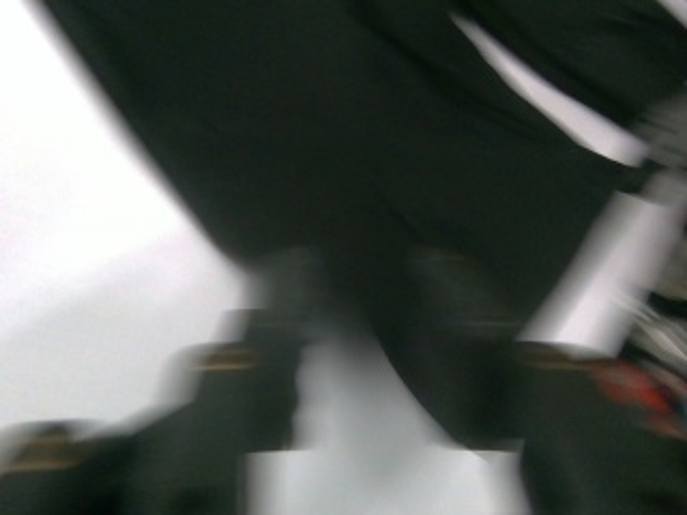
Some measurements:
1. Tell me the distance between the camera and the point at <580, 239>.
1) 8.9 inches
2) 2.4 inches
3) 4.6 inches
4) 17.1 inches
1
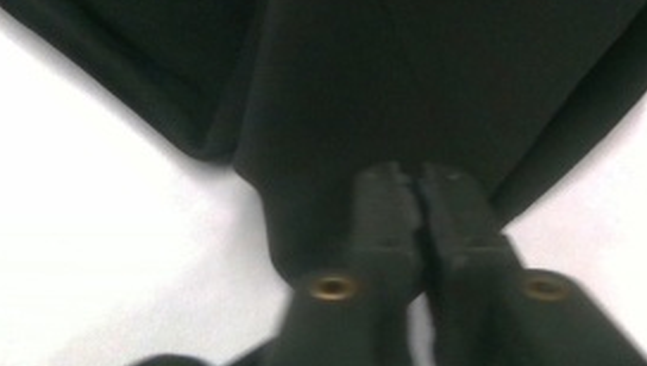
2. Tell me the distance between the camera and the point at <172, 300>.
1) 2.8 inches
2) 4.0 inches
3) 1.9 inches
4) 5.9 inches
2
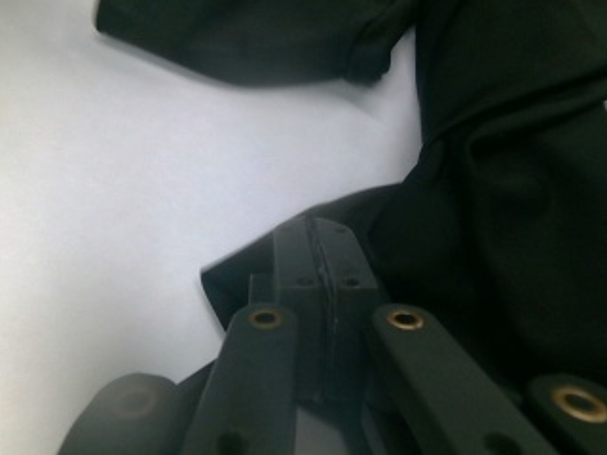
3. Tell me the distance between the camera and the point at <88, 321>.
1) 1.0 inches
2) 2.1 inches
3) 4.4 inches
3
